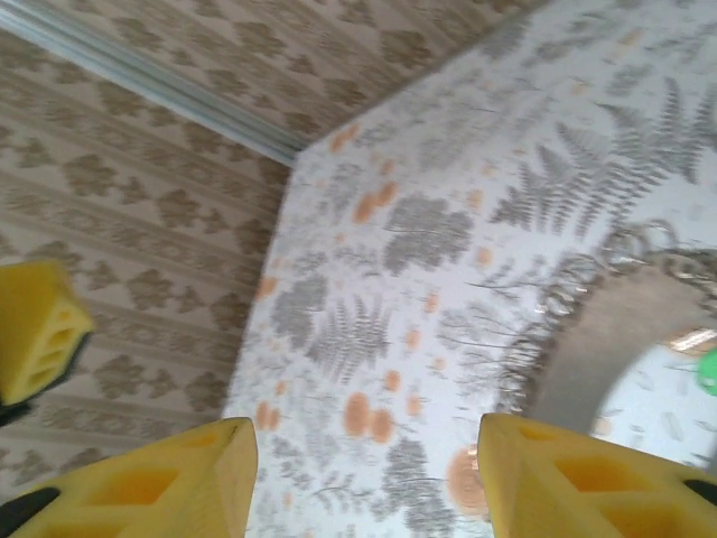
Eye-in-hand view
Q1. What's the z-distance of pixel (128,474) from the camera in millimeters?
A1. 70 millimetres.

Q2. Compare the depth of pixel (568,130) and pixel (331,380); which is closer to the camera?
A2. Pixel (568,130).

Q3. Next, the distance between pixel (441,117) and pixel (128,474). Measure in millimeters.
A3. 449 millimetres.

